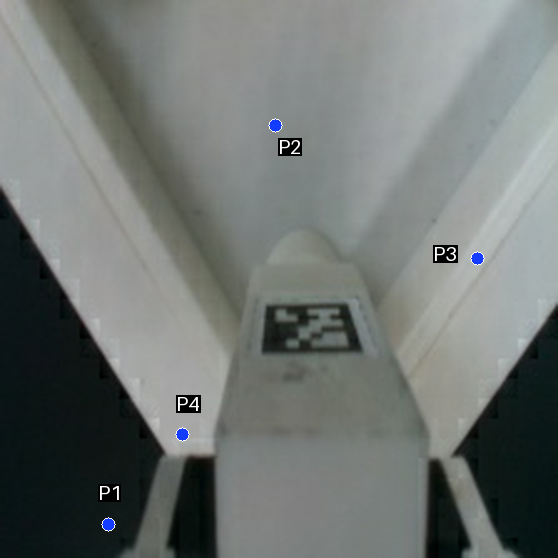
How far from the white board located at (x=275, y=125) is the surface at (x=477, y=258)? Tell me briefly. Looks like 6.9 centimeters.
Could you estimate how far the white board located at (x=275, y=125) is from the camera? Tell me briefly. 13.7 centimeters, roughly.
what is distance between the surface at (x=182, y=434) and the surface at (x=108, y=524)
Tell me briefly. Roughly 5.8 centimeters.
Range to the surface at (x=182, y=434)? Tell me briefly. It's roughly 12.5 centimeters from the lens.
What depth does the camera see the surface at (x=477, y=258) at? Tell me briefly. The depth is 11.8 centimeters.
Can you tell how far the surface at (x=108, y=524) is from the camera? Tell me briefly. It's about 15.9 centimeters away.
